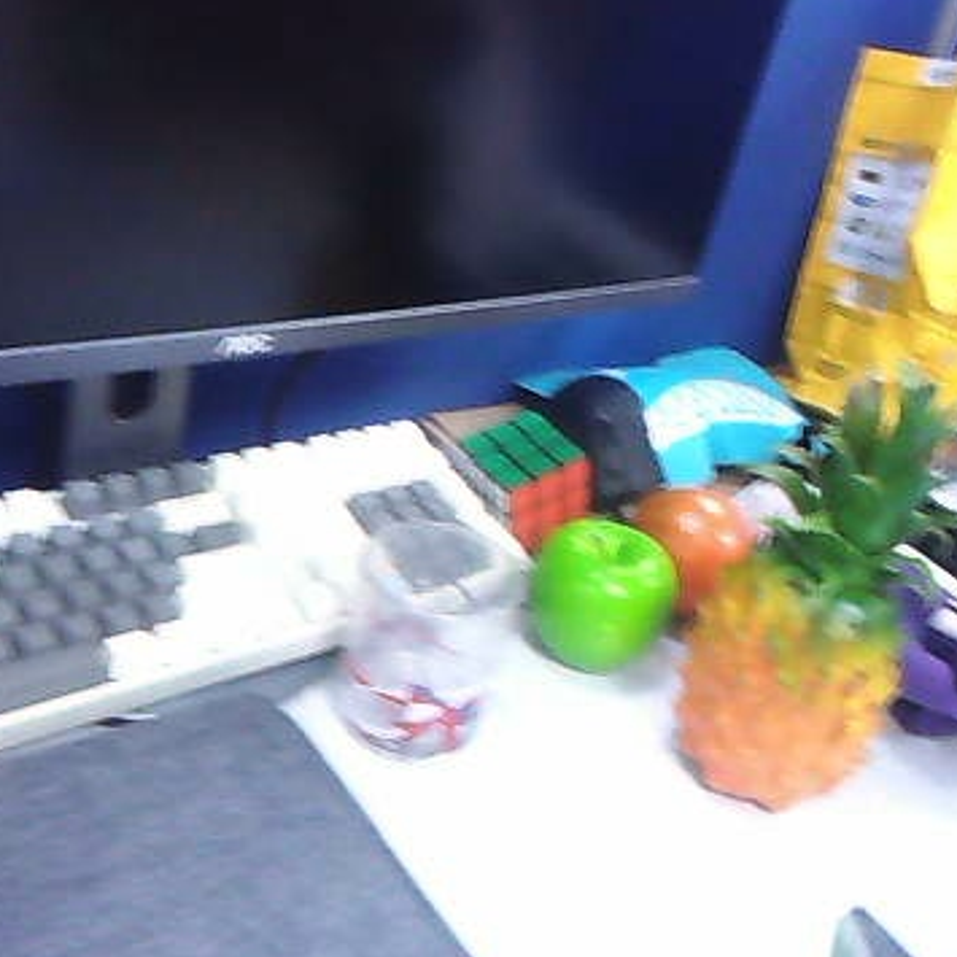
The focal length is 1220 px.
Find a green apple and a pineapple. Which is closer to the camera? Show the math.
Green apple: pixel (602, 575), depth ≈ 64.7 cm
Pineapple: pixel (799, 634), depth ≈ 56.2 cm
Depths: 56.2 < 64.7
Closer to the camera: pineapple
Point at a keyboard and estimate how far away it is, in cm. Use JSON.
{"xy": [152, 586], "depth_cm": 58.5}
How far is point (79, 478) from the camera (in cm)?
64.5
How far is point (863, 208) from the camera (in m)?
0.920
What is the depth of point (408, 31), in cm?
50.9
